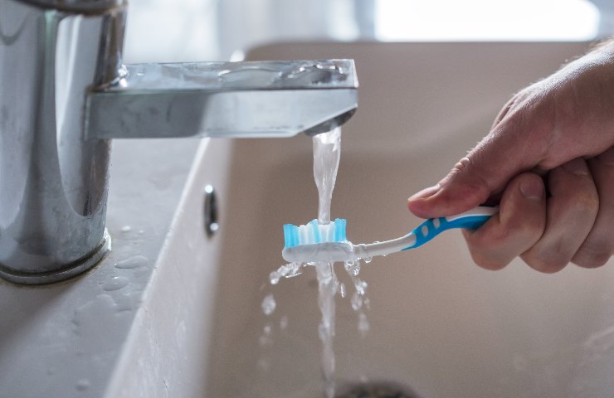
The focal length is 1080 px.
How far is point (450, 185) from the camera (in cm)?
52.6
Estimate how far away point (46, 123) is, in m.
0.420
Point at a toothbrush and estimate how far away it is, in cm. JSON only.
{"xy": [344, 250], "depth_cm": 48.9}
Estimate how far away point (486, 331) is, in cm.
57.8
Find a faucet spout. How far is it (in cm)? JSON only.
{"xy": [225, 99], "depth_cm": 41.5}
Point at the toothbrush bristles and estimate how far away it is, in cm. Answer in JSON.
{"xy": [314, 233], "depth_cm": 49.1}
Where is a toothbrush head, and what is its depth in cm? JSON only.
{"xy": [317, 242], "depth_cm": 49.2}
